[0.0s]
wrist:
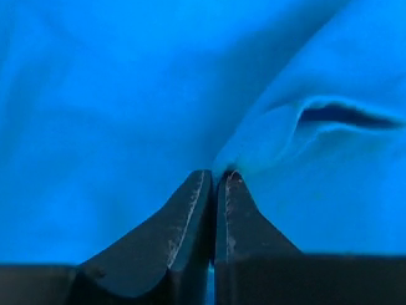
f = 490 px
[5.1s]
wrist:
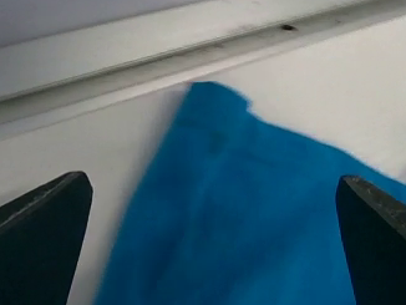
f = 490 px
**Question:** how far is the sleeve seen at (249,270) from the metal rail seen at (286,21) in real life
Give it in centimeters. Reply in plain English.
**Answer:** Looks like 11.1 cm.

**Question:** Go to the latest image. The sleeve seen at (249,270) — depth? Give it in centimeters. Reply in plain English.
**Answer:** Maybe 18.2 cm.

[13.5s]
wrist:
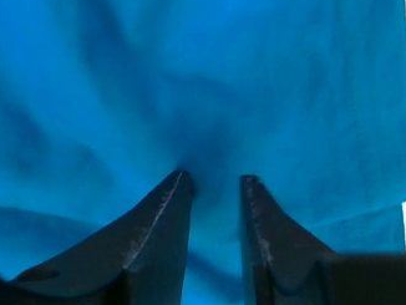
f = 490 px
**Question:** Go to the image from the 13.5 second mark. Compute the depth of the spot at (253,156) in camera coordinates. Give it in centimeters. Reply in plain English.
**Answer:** It's 16.3 cm away.

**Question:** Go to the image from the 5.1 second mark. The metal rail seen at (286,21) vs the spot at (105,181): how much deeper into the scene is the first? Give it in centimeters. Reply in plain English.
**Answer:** Roughly 4.3 cm farther from the camera.

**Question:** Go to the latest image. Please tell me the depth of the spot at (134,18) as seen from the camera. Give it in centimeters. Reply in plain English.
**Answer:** That's 14.3 cm.

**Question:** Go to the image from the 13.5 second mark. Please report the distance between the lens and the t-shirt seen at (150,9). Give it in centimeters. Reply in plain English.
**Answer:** About 14.3 cm from the camera.

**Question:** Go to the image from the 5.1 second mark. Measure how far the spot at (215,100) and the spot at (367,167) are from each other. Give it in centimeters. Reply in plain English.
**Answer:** Approximately 7.7 cm.

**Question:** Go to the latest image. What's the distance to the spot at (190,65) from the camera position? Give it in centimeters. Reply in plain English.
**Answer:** The camera is 15.0 cm from the spot at (190,65).

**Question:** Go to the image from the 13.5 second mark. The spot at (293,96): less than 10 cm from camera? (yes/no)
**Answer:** No.

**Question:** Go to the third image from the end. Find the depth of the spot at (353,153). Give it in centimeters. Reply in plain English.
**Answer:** Its depth is about 21.8 cm.

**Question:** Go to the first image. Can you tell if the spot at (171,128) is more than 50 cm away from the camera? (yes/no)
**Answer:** No.

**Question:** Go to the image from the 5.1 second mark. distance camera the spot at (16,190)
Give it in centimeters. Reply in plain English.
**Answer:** About 16.3 cm from the camera.

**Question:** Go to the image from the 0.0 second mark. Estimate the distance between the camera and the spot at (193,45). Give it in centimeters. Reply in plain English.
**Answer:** It's roughly 21.4 cm from the lens.

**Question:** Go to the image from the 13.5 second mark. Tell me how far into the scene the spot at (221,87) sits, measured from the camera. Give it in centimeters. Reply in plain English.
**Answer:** Somewhere near 15.3 cm.

